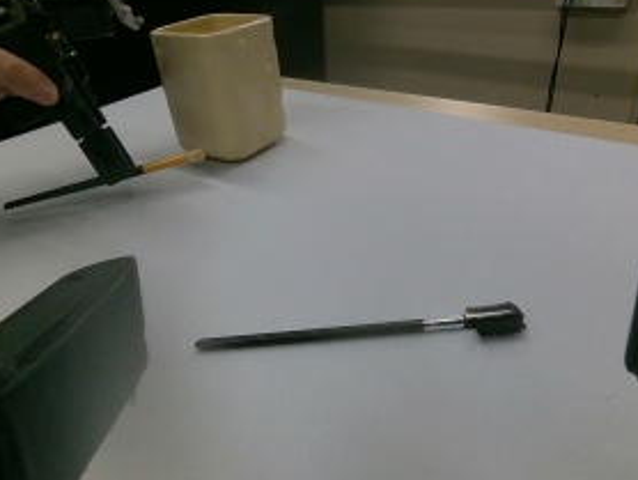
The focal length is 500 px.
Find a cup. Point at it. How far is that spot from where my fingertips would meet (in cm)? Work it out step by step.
Where the fingertips would meet: at (378, 269), depth ≈ 11.2 cm
Cup: at (219, 79), depth ≈ 39.8 cm
Forward = object depth − fingertip depth = 39.8 − 11.2 = 28.6 cm
Right of the fingertips ≈ -10.4 cm
Down from the fingertips ≈ -13.5 cm
Distance = √(forward² + right² + down²) = √(28.6² + (-10.4)² + (-13.5)²) = 33.3 cm
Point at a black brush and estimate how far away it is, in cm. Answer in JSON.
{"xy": [359, 331], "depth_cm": 24.9}
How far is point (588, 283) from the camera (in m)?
0.27
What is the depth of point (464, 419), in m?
0.20
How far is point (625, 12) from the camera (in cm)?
124.3
